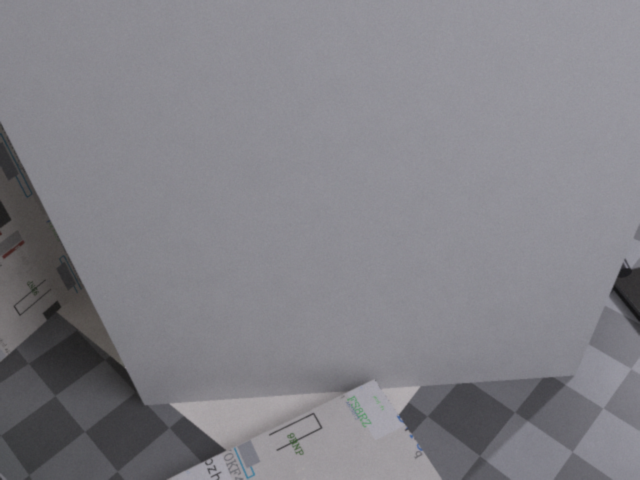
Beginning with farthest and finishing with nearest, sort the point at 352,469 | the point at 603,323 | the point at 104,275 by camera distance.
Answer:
1. the point at 603,323
2. the point at 352,469
3. the point at 104,275

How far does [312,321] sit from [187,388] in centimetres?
11.7

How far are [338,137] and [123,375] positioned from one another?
0.288m

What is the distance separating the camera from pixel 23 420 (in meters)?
0.450

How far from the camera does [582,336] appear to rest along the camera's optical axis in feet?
1.358

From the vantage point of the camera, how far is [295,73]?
0.266 m

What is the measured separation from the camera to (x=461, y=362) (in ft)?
1.410

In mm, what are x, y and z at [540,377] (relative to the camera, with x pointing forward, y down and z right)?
(448, 101, 162)

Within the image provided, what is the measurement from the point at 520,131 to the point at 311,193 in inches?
4.21

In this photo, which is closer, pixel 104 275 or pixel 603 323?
pixel 104 275

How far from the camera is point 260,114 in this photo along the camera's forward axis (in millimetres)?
280

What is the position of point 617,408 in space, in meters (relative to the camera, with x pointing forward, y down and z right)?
(0.428, 0.118, 0.209)

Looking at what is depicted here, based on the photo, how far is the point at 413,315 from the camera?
390 millimetres

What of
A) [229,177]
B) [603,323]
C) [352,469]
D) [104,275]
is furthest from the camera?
[603,323]

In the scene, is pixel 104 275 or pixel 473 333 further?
pixel 473 333

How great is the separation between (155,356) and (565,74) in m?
0.301

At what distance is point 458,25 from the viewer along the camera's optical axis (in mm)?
254

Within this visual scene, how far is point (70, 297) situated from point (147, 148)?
0.950 ft

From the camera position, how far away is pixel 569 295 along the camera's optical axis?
382mm

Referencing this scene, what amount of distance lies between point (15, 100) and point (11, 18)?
39mm

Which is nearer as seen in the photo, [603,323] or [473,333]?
[473,333]

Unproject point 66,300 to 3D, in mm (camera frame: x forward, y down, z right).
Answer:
(527, 52, -219)

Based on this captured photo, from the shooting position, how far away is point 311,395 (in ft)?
1.475
